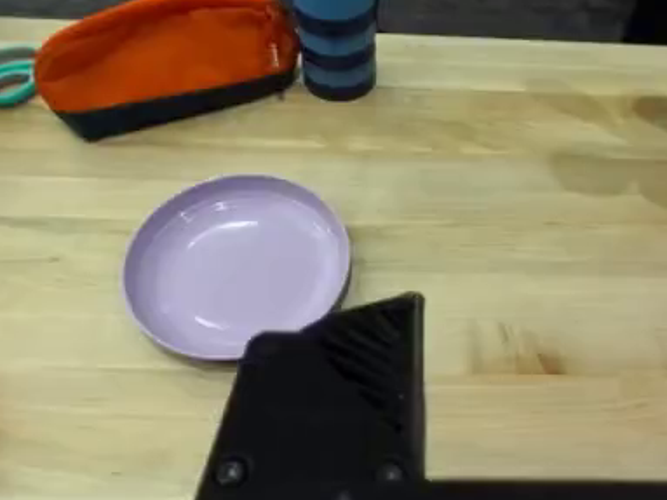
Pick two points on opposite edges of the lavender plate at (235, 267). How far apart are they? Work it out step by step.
Real size ≈ 17.6 cm
Edge pixels: (131, 313), (333, 214)
Size in pixels = sqrt((333 - 131)^2 + (313 - 214)^2) = 225 px
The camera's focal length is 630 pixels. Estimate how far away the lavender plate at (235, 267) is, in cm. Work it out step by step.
Distance = focal length * real size / size in pixels = 630 * 17.6 / 225 = 49.3 cm
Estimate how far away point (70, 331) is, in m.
0.490
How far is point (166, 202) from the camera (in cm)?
53.1
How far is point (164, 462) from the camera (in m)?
0.440
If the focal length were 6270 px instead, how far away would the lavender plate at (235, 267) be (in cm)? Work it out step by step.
Distance = focal length * real size / size in pixels = 6270 * 17.6 / 225 = 490.5 cm
